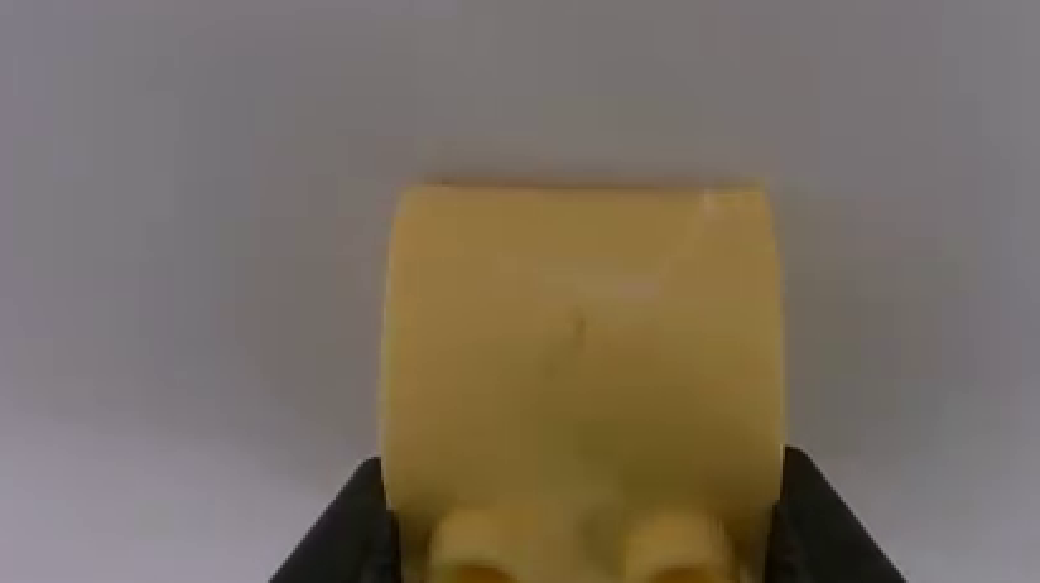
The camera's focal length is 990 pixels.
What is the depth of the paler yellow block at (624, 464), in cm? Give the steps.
Physical span ≈ 3.1 cm
Edge pixels: (384, 462), (780, 466)
Apparent span = √((780 − 384)² + (466 − 462)²) = 396 px
Depth = focal length × physical span ÷ apparent span = 990 × 3.1 ÷ 396 = 7.8 cm
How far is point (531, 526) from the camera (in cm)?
7.7
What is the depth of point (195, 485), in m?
0.109
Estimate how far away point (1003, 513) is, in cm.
10.4
